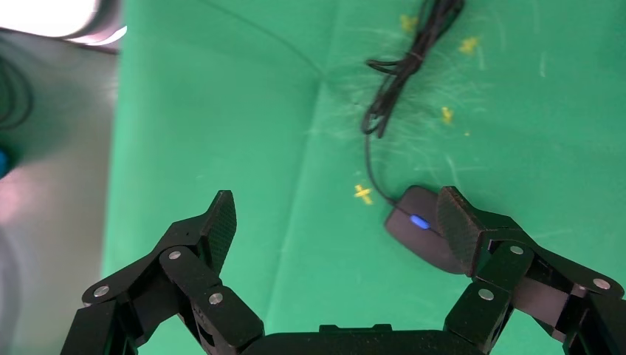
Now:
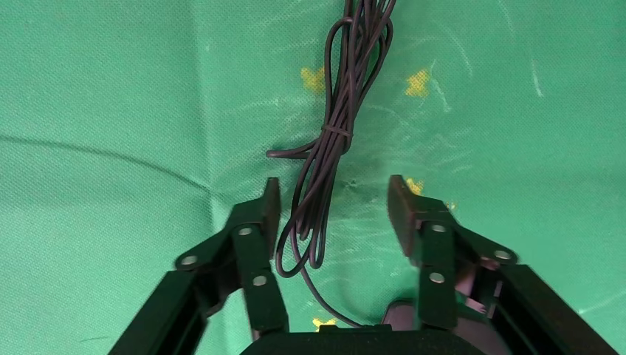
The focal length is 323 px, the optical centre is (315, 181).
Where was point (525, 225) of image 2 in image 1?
[510, 163]
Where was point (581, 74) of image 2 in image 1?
[573, 69]
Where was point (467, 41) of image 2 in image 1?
[506, 26]
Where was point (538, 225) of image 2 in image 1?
[518, 166]
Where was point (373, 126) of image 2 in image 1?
[433, 64]
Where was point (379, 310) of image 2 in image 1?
[399, 192]
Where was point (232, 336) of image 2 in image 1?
[302, 180]
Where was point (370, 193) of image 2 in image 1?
[419, 108]
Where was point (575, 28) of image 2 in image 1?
[577, 37]
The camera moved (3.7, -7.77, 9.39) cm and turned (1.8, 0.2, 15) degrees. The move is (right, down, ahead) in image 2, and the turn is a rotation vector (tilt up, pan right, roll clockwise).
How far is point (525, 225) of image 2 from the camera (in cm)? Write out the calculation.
In image 1: (510, 163)
Lens distortion: small
Corrected for the turn = (510, 163) rotated by (-1.8, -0.2, -15) degrees = (498, 124)
Disparity in y = 124 - 225 = -101 px
Pixels from centre = 124 - 181 = -57 px
Depth = (focal length * move down - pixels from centre * move ahead) / disparity = (323 * (-7.77) - (-57) * 9.39) / (-101) = (-2509.71 - (-535.23)) / (-101) = -1974.48 / (-101) = 19.5 cm
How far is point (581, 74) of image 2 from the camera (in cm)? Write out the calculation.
In image 1: (573, 69)
Lens distortion: small
Corrected for the turn = (573, 69) rotated by (-1.8, -0.2, -15) degrees = (532, 19)
Disparity in y = 19 - 74 = -55 px
Pixels from centre = 19 - 181 = -162 px
Depth = (focal length * move down - pixels from centre * move ahead) / disparity = (323 * (-7.77) - (-162) * 9.39) / (-55) = (-2509.71 - (-1521.18)) / (-55) = -988.53 / (-55) = 18.0 cm
